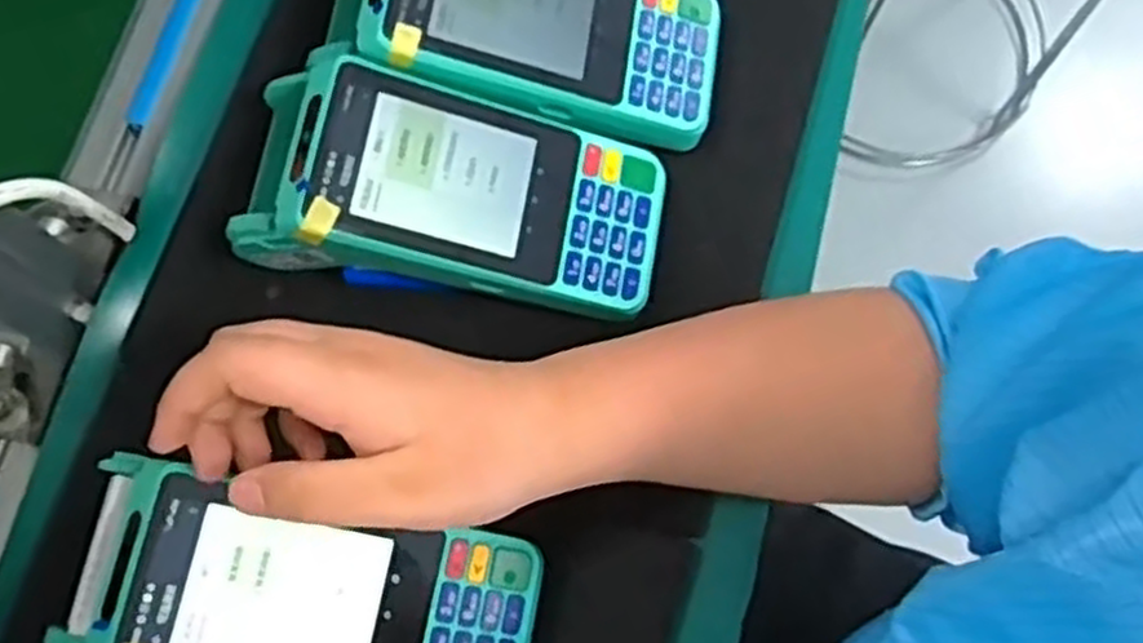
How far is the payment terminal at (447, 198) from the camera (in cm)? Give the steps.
Edges: (263, 148), (664, 207)
Actual size ≈ 16.6 cm
Apparent size = √((664 − 263)² + (207 − 148)²) = 405 px
Focal length ≈ 960 px
Depth = focal length × actual size ÷ apparent size = 960 × 16.6 ÷ 405 = 39.3 cm
